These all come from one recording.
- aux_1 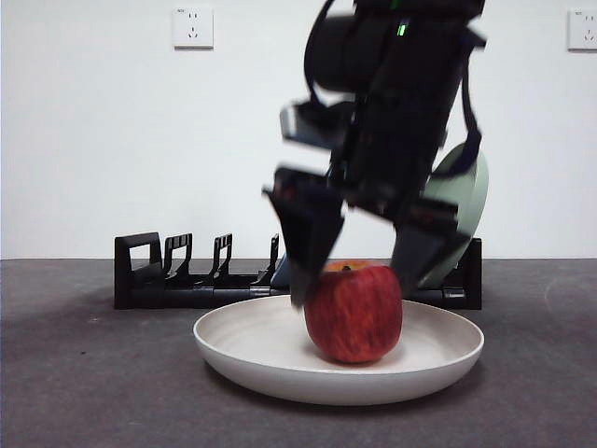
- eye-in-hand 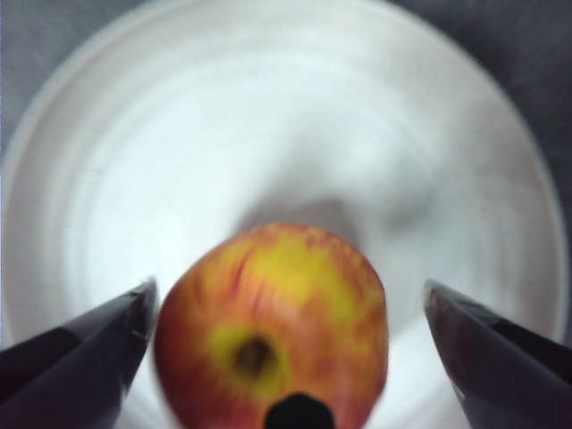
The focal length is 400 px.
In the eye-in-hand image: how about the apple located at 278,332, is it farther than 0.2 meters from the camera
No.
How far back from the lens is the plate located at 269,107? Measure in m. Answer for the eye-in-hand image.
~0.158 meters.
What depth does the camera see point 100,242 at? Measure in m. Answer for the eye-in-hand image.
~0.163 meters.
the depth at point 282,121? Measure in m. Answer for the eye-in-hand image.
~0.159 meters.
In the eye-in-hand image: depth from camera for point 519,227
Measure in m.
~0.150 meters.
